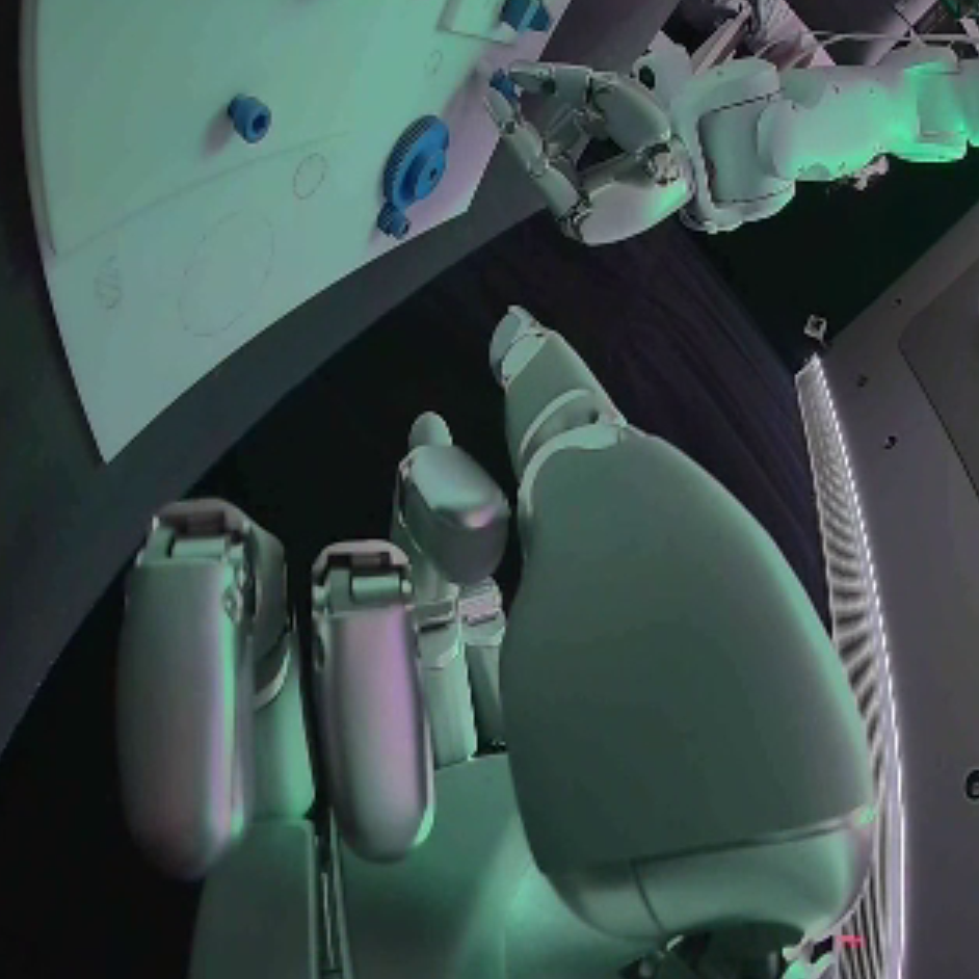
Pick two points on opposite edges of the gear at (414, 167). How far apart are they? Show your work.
True size ~ 7.7 cm
Opposite edges: (382, 232), (438, 121)
Apparent size = sqrt((438 - 382)**2 + (232 - 121)**2) = 124 px
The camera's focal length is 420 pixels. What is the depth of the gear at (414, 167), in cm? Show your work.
Depth = focal length * true size / apparent size = 420 * 7.7 / 124 = 26.1 cm
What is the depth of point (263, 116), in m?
0.11
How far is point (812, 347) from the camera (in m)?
2.98
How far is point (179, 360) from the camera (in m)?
0.17
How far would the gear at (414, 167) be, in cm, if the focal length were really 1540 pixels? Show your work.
Depth = focal length * true size / apparent size = 1540 * 7.7 / 124 = 95.6 cm
